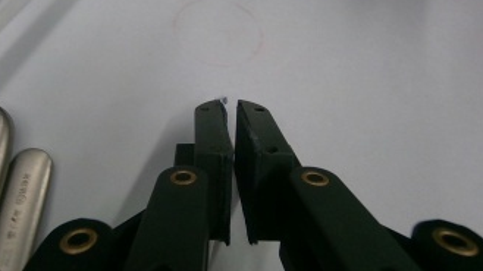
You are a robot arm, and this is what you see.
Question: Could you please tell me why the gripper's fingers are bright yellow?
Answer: They aren't yellow; they're dark, nearly black.

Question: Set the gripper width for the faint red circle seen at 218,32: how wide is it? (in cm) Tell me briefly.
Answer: Around 3.8 centimeters, I'd say.

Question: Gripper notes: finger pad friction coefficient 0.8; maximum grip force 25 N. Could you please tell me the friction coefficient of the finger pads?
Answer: It is 0.8.

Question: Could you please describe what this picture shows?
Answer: A dark gripper with brass-coloured rings reaches over a pale, plain surface, with rounded metallic objects at the left edge.

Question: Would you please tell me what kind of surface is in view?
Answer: It is a plain, smooth, pale grey or white surface.

